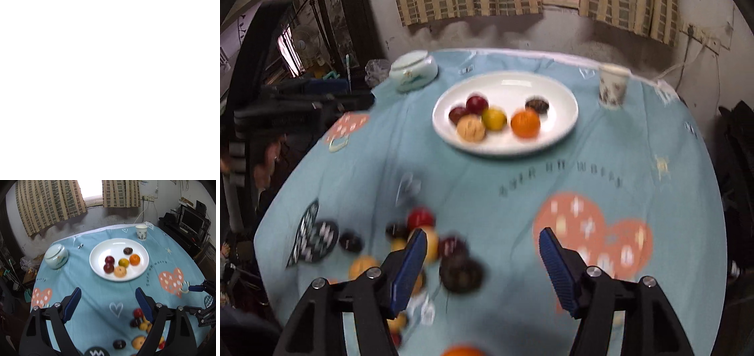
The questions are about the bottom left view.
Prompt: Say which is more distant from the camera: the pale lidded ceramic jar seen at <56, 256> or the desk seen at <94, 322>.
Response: The pale lidded ceramic jar

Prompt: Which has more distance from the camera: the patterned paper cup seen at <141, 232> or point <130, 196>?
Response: Point <130, 196>

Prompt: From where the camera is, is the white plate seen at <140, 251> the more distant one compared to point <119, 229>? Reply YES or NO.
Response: NO

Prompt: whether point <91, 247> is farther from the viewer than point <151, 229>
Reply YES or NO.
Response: NO

